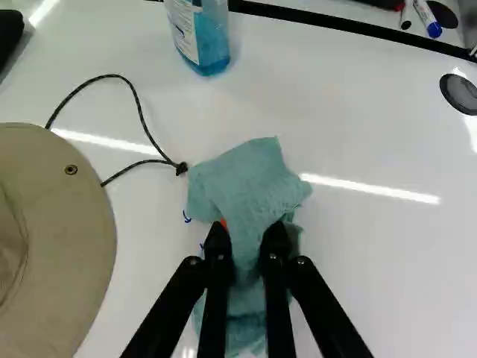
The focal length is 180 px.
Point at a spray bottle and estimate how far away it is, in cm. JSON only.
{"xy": [202, 36], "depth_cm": 21.4}
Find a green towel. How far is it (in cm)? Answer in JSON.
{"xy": [246, 186], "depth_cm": 14.6}
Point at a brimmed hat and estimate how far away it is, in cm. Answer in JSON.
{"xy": [55, 246], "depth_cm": 17.9}
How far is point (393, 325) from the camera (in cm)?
19.0
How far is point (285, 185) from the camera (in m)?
0.149
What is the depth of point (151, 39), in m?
0.281
